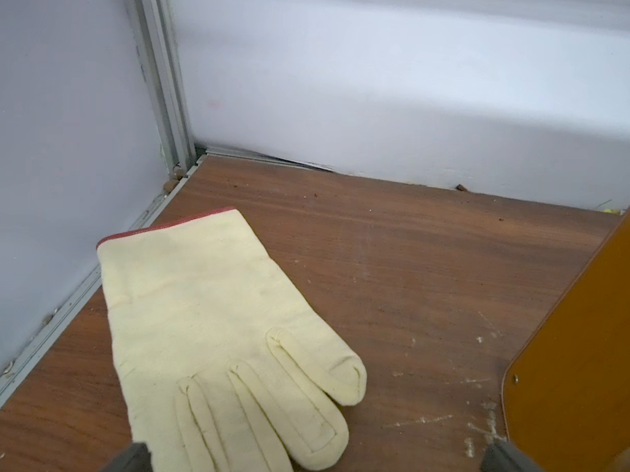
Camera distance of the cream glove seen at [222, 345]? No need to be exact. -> 9 in
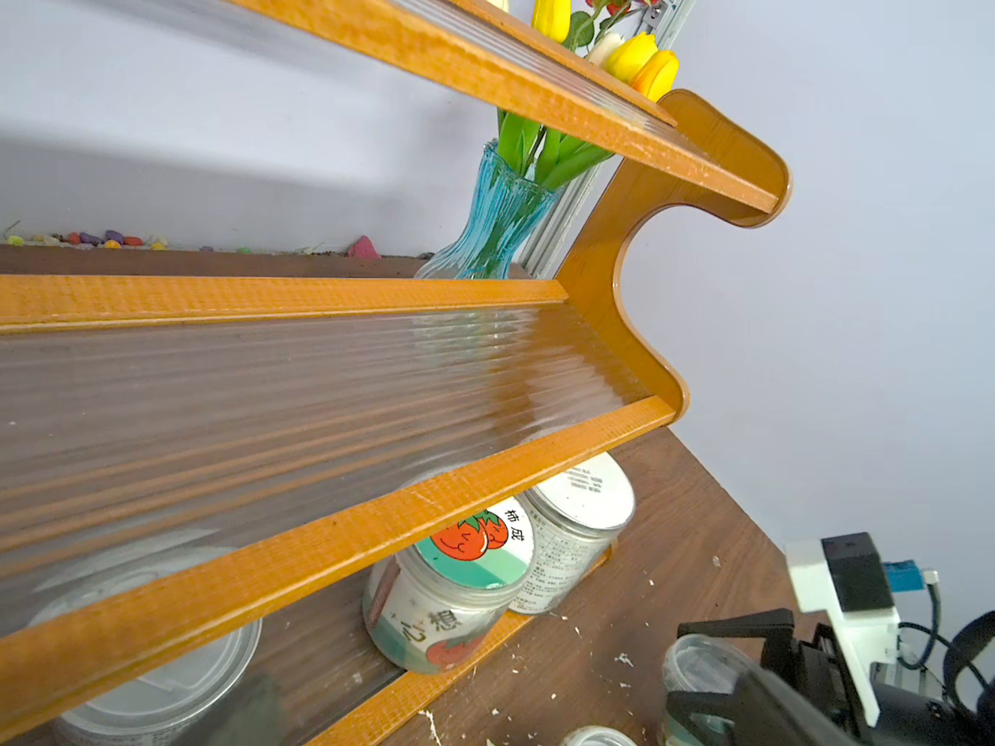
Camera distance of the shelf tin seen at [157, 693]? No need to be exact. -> 7 in
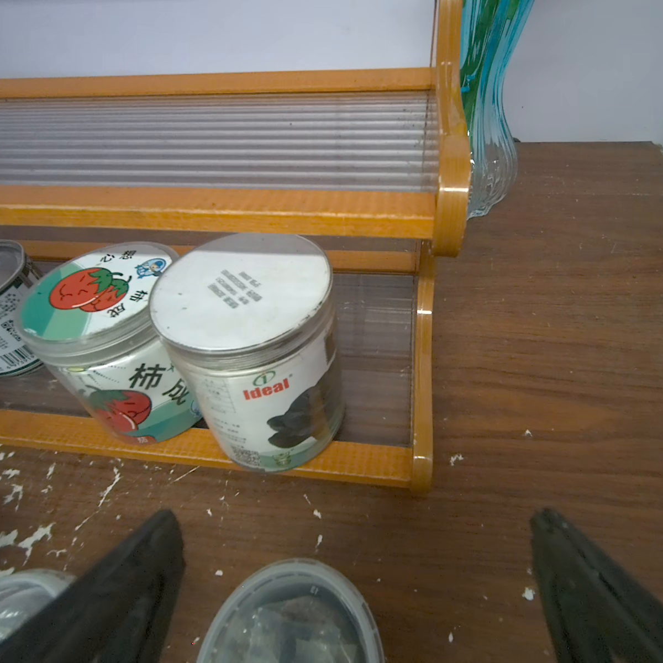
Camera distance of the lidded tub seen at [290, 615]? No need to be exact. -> 6 in
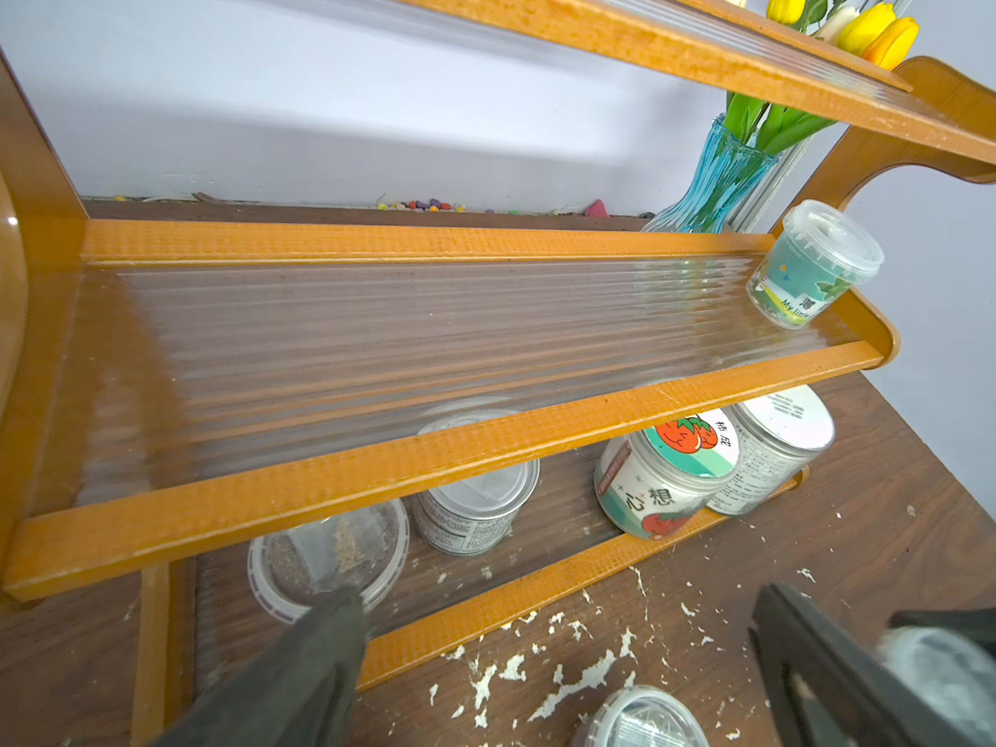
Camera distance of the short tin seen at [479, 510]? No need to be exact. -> 10 in
